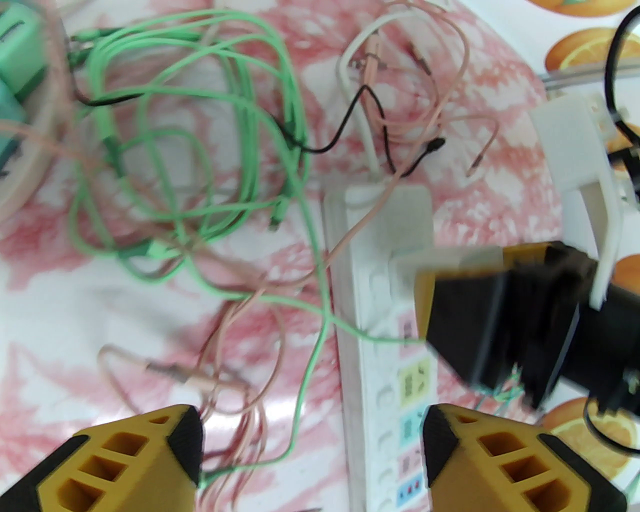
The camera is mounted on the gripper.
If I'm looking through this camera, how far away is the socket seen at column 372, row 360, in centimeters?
21.1 cm

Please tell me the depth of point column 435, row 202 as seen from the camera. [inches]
11.1 in

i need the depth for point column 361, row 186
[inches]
8.0 in

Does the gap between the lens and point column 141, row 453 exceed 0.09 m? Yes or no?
No

